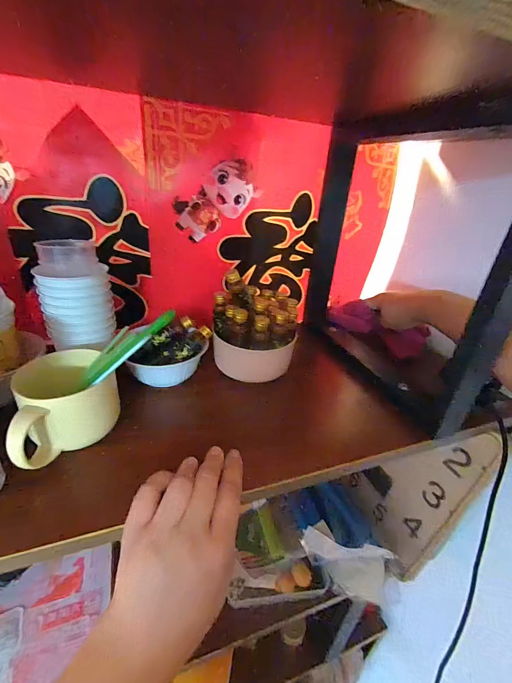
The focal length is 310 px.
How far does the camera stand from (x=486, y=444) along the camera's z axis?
38.9cm

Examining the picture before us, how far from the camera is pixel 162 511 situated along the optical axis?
0.701 feet

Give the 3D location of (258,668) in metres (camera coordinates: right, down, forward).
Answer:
(0.006, 0.612, 0.576)

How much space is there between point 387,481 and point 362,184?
484mm

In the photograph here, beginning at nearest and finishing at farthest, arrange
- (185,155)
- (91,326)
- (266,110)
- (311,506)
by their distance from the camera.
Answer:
1. (91,326)
2. (185,155)
3. (266,110)
4. (311,506)

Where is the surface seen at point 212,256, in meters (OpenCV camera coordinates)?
(-0.062, -0.121, 0.439)

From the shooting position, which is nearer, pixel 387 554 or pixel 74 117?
pixel 74 117

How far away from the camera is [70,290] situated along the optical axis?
30.4 centimetres

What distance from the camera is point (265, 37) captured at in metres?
0.35

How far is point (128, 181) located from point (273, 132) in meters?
0.19

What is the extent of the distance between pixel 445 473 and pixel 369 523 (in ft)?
0.57

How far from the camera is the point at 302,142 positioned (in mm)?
409

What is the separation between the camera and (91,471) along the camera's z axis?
28.3 centimetres

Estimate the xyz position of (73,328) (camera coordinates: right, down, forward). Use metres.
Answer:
(-0.186, -0.013, 0.313)

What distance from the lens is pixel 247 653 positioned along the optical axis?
0.59 metres

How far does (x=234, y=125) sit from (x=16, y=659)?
690 millimetres

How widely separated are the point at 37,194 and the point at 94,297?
149mm

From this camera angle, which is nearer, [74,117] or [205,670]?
[74,117]

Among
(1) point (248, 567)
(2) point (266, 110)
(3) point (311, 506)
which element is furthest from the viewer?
(3) point (311, 506)

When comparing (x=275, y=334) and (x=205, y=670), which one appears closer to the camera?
(x=275, y=334)

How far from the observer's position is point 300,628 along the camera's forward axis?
58.8 centimetres

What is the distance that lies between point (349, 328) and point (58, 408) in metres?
0.41

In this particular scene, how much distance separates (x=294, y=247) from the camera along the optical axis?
1.618 ft
